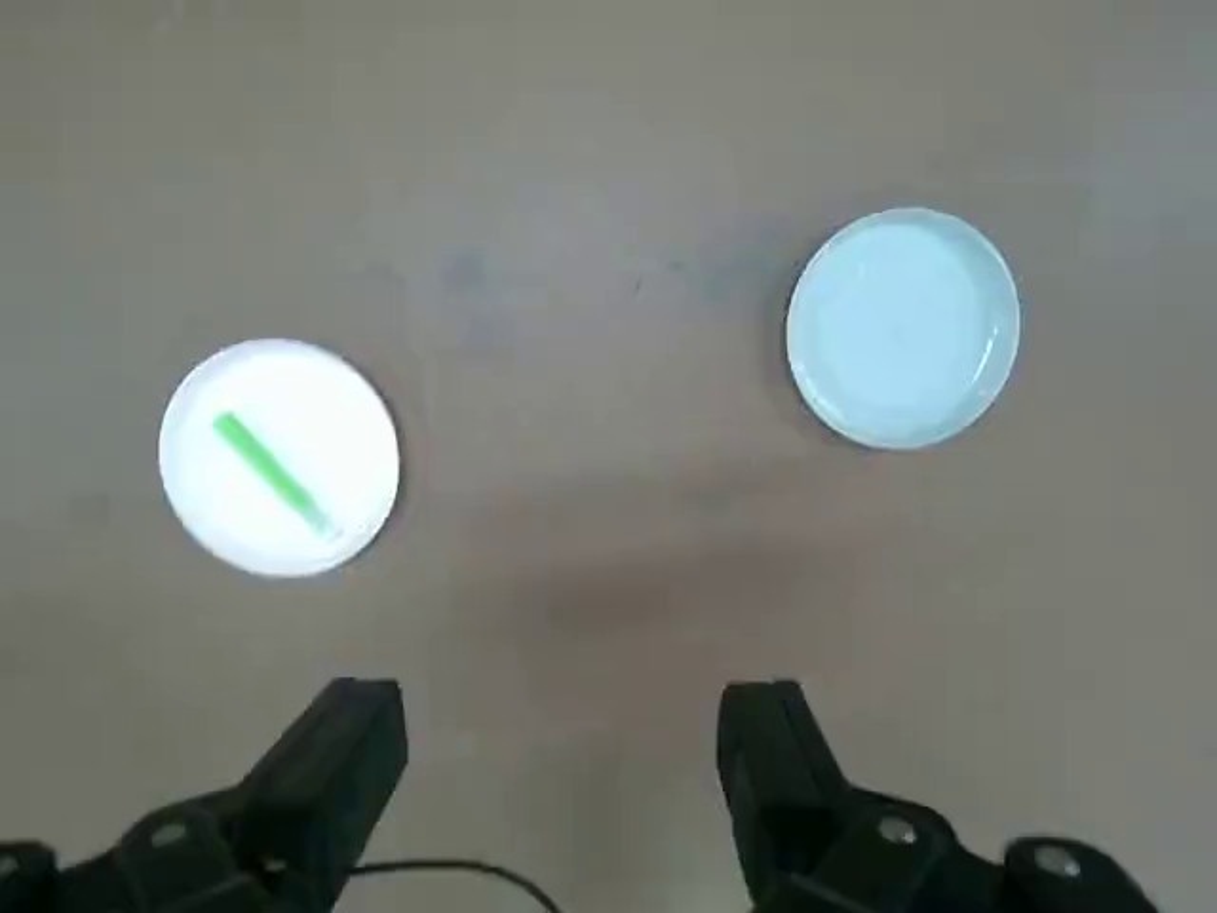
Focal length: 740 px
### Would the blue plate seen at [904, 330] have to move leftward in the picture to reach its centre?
yes

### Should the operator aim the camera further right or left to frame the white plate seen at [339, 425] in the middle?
left

